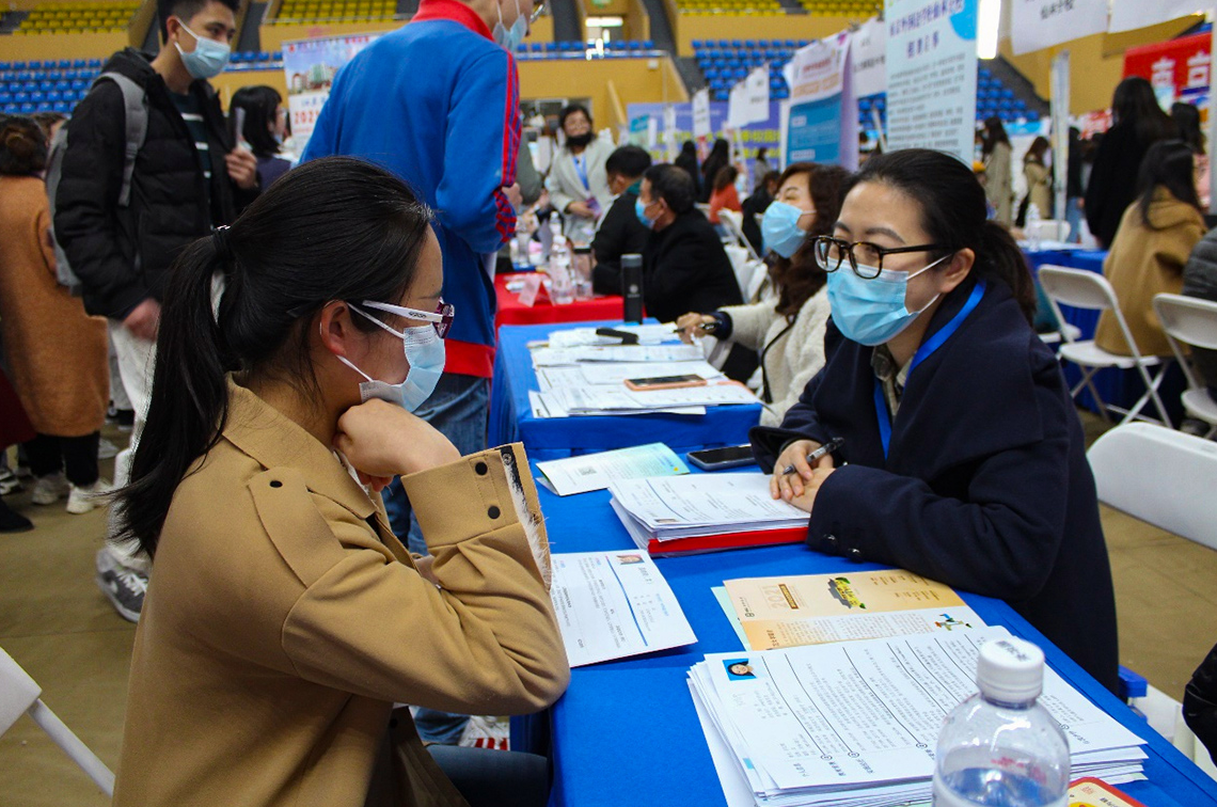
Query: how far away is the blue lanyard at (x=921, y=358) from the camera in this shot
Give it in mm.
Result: It's 1294 mm away.
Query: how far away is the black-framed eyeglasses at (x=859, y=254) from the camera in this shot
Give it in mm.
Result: It's 1376 mm away.
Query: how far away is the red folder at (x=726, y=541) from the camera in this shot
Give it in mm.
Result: It's 1262 mm away.
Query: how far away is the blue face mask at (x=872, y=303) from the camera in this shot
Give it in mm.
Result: It's 1358 mm away.
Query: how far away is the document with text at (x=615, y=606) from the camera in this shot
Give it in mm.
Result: It's 1128 mm away.
